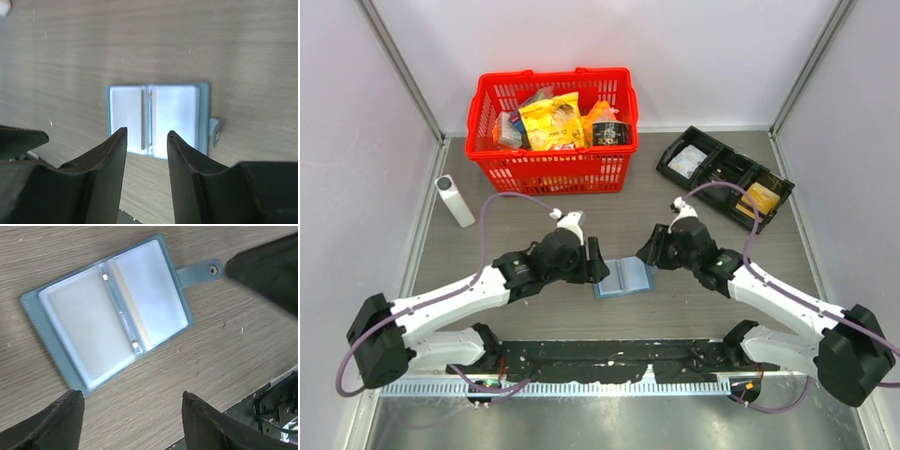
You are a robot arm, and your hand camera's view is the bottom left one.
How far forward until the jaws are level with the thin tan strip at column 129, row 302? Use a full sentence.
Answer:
The approach depth from the fingertips to the thin tan strip at column 129, row 302 is about 132 millimetres.
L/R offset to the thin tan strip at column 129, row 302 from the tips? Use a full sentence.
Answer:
With respect to the gripper tips, the lateral displacement of the thin tan strip at column 129, row 302 is 3 millimetres left.
